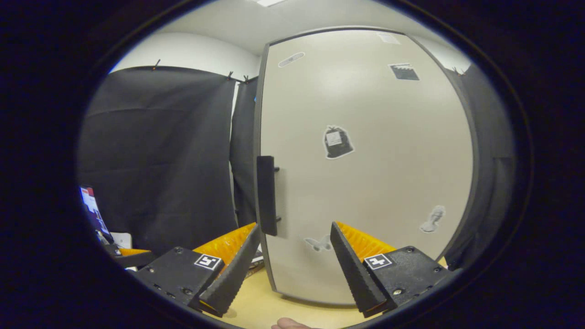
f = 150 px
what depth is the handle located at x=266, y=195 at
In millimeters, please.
239
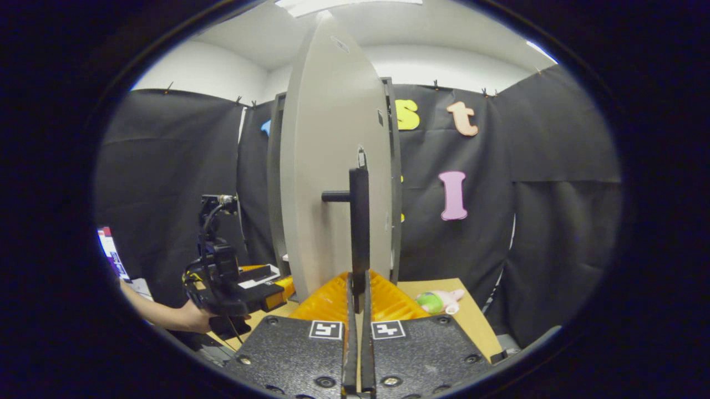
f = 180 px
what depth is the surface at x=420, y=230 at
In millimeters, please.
969
